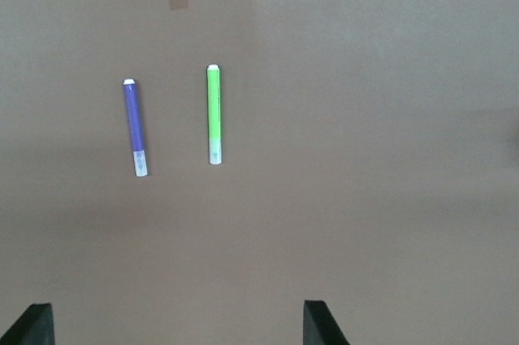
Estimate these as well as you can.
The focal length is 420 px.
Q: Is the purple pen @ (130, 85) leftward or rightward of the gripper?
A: left
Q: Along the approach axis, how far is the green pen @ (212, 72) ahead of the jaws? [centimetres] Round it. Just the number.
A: 40
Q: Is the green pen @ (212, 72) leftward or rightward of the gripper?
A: right
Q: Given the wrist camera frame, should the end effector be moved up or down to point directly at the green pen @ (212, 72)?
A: up
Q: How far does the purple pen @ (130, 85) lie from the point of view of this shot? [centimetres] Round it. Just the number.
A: 56
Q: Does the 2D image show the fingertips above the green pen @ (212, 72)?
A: no
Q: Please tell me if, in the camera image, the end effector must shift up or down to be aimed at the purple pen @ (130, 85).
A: up
